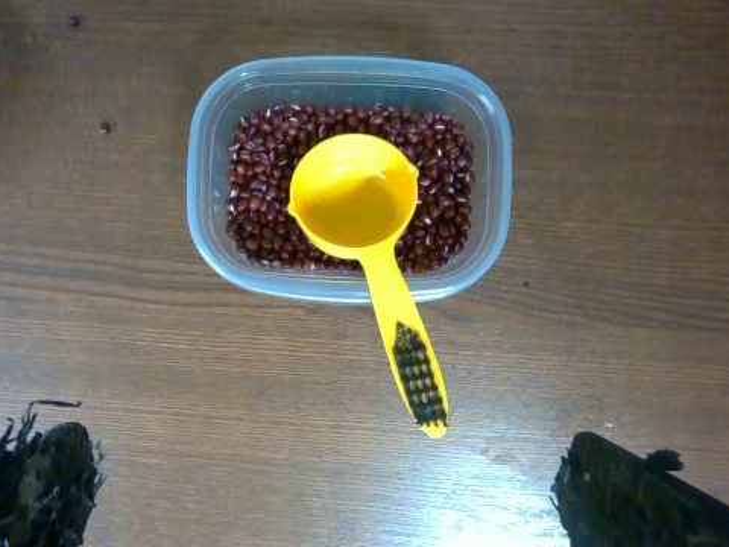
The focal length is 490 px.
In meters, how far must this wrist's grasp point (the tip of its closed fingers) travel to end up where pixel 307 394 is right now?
0.229

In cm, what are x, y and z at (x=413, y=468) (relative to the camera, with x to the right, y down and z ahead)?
(3.1, 12.6, 32.1)

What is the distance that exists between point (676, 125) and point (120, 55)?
363 mm

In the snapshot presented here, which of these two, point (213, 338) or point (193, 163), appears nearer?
point (193, 163)

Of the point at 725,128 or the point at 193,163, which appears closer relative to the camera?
the point at 193,163

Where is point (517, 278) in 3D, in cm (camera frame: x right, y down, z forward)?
(9.7, 0.3, 32.3)

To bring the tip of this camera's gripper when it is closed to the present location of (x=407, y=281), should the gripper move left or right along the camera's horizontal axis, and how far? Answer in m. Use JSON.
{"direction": "right", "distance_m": 0.028}

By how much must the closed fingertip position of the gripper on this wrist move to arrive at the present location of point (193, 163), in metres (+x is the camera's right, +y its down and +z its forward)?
(-0.079, -0.089, 0.145)

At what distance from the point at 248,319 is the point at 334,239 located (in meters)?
0.102

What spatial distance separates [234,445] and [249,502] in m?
0.038

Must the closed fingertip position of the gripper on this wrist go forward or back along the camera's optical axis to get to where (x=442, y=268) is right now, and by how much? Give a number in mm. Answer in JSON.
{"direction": "forward", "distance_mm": 176}

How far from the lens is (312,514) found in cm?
31.8

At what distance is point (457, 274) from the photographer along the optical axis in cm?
25.2

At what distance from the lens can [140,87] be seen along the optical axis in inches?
12.23

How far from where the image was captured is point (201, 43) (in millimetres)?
313

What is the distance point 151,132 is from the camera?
311 millimetres

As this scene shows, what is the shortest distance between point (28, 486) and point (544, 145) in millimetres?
323

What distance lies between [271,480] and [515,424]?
16.2 centimetres

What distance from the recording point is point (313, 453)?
0.318 meters

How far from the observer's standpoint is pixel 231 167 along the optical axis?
26.7 centimetres

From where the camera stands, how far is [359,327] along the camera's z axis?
318 millimetres

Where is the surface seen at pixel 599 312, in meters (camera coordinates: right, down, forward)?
(0.150, 0.025, 0.326)

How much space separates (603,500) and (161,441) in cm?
29.5

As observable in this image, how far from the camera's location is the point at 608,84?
0.326m
